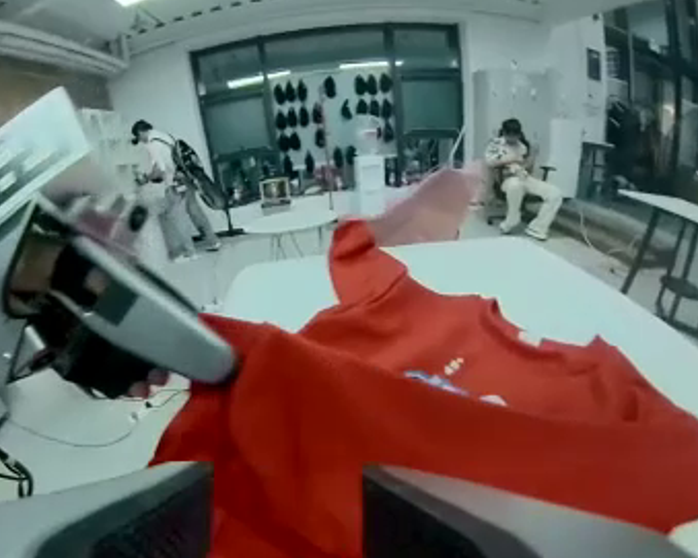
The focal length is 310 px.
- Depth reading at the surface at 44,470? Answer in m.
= 0.78
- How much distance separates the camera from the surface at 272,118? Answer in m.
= 3.87
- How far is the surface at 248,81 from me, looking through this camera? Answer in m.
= 3.65
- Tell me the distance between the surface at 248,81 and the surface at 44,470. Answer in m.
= 4.52
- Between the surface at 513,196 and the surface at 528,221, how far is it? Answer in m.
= 0.39
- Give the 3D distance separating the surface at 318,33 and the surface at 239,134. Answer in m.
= 1.70
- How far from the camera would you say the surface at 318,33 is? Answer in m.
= 3.57
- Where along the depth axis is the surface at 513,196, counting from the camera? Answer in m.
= 3.22
